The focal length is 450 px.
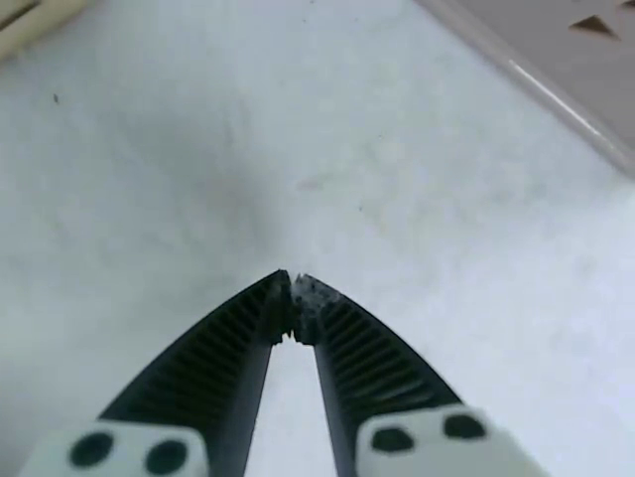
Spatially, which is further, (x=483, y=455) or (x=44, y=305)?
(x=44, y=305)

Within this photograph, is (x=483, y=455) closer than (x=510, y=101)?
Yes

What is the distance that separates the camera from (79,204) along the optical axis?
130 mm

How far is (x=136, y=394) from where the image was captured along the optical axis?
0.09 metres

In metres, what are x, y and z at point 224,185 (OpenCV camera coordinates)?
(-0.032, -0.017, 0.140)

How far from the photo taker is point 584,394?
0.554 feet

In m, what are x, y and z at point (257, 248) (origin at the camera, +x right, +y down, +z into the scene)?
(-0.022, 0.003, 0.141)

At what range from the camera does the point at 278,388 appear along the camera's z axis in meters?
0.14

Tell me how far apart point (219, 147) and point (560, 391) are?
0.489ft

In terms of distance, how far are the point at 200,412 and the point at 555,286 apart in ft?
0.44

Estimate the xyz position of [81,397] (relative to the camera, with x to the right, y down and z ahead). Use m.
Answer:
(-0.071, 0.046, 0.130)

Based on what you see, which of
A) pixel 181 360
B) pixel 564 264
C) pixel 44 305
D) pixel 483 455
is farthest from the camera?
pixel 564 264

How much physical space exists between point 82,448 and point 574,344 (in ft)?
0.54

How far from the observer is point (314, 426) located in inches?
5.79

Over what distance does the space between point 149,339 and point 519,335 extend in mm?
126

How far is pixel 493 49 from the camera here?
15.6 cm

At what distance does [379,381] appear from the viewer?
94mm

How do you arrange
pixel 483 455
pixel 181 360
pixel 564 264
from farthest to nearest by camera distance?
pixel 564 264
pixel 181 360
pixel 483 455

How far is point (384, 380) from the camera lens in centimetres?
9.4

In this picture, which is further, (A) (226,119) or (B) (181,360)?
(A) (226,119)

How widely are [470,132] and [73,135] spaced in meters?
0.13

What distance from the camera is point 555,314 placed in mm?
166

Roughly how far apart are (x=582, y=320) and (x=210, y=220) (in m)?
0.14
